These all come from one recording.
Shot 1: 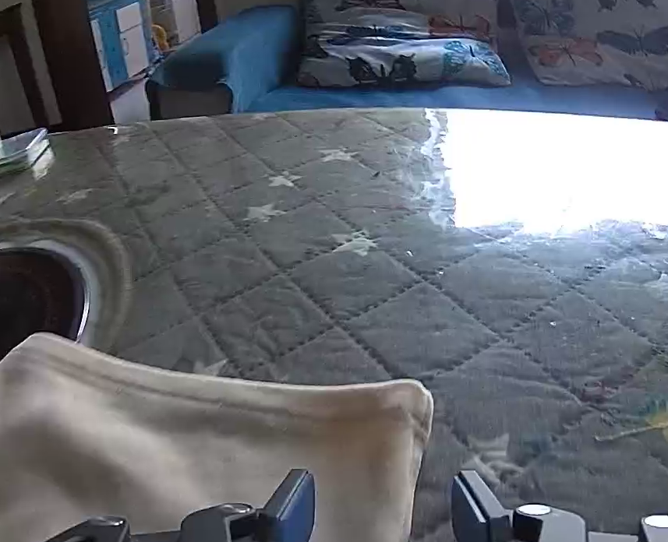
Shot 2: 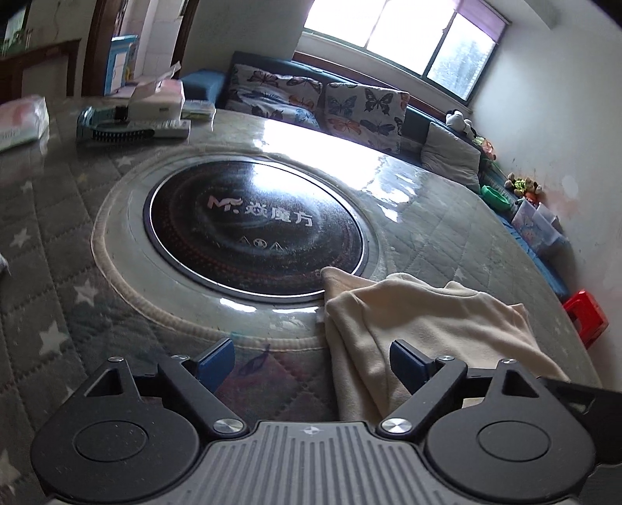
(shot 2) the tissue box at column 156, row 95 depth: 31.3 centimetres
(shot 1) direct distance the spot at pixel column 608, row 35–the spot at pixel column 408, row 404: 170.6 centimetres
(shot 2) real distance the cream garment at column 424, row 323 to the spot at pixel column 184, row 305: 18.0 centimetres
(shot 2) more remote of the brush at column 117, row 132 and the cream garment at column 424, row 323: The brush
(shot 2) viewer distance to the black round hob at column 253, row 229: 26.2 centimetres
